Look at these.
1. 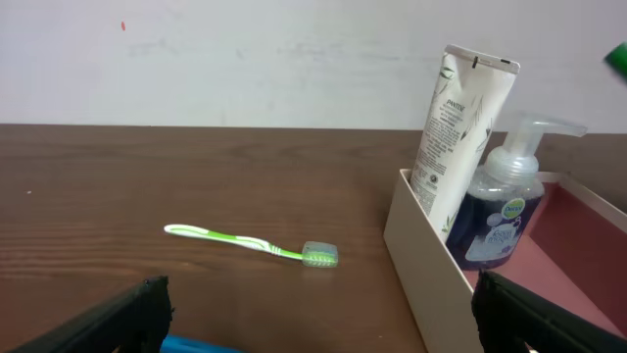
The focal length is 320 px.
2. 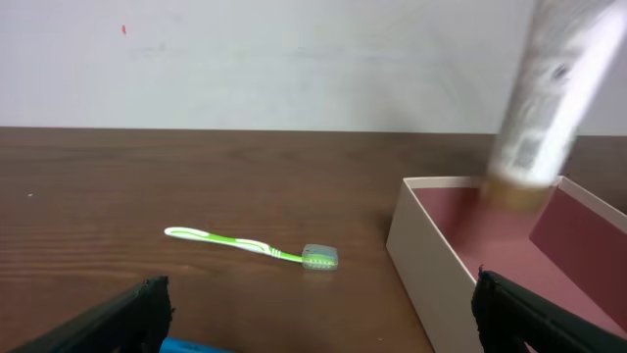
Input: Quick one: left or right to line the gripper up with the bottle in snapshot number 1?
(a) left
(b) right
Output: b
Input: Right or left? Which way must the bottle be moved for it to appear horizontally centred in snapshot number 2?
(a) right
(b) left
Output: b
